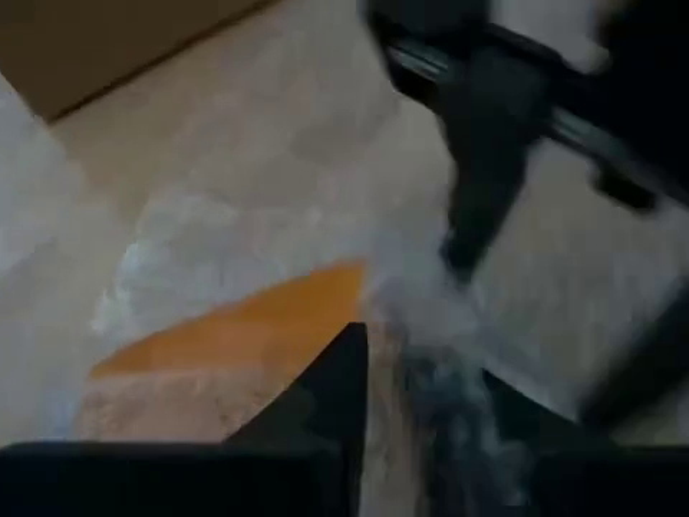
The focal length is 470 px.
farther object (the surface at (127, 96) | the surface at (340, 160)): The surface at (127, 96).
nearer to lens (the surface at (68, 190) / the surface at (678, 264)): The surface at (678, 264).
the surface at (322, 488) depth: 36 mm.
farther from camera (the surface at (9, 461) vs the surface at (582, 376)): The surface at (582, 376).
